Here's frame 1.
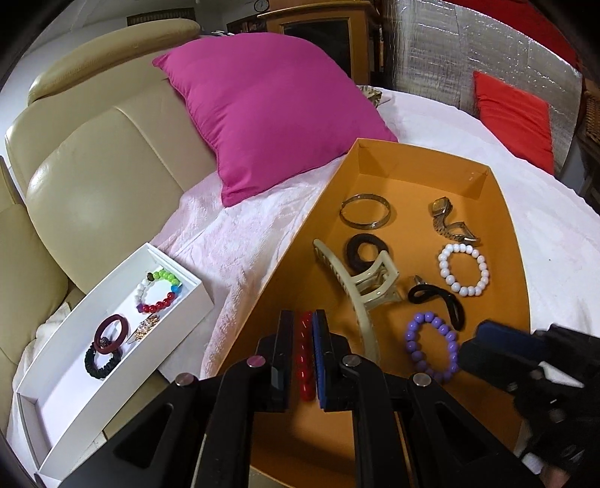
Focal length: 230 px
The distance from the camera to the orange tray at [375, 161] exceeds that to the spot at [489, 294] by 131 millimetres.
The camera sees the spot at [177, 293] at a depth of 234 millimetres.
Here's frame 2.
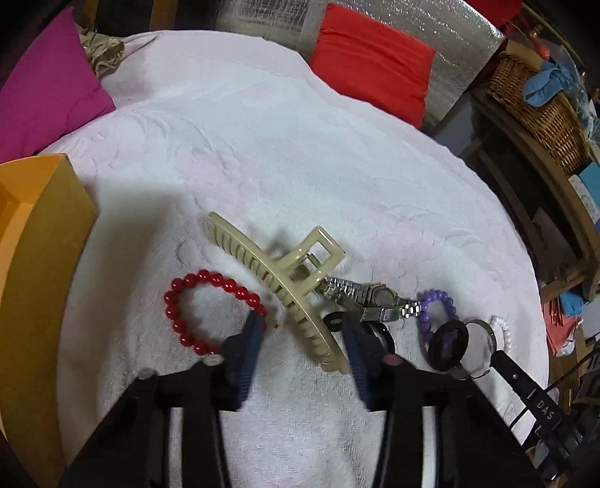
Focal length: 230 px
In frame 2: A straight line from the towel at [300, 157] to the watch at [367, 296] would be 158 millimetres long.
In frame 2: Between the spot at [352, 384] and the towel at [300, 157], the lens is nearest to the spot at [352, 384].
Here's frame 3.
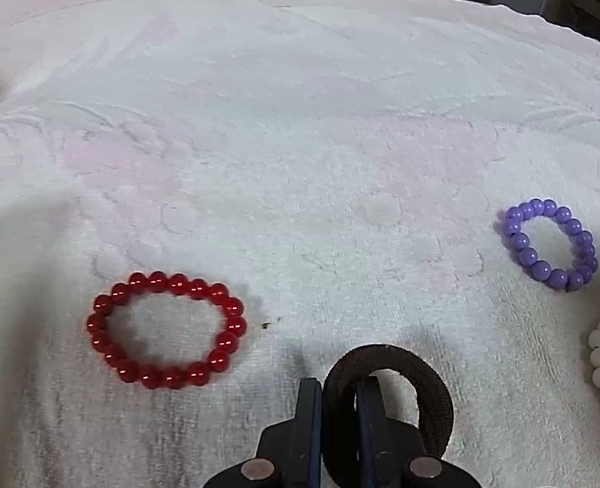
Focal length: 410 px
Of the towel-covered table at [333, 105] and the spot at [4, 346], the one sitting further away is the towel-covered table at [333, 105].
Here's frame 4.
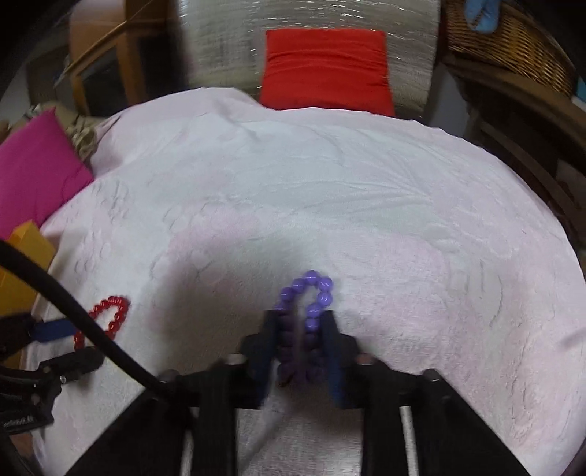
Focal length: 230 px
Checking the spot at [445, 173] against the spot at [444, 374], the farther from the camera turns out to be the spot at [445, 173].
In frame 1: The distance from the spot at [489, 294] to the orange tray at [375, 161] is 236 millimetres.
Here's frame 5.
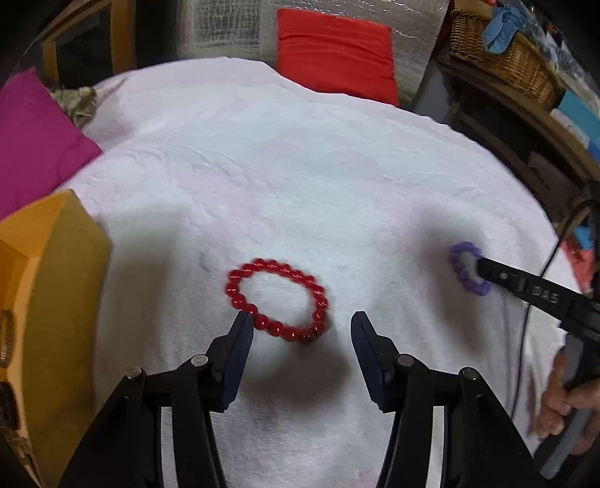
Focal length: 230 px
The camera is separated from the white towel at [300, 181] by 203 millimetres.
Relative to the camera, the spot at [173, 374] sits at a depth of 71 millimetres.
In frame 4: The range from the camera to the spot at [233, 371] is 71 millimetres.
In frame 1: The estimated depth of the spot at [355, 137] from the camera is 362 millimetres.
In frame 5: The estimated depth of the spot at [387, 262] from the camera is 167 millimetres.
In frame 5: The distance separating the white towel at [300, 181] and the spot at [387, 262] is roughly 106 millimetres.
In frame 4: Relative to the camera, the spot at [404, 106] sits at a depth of 659 millimetres.
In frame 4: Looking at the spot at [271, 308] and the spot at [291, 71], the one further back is the spot at [291, 71].
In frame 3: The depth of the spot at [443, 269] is 180 millimetres.
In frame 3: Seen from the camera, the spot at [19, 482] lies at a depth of 111 millimetres.
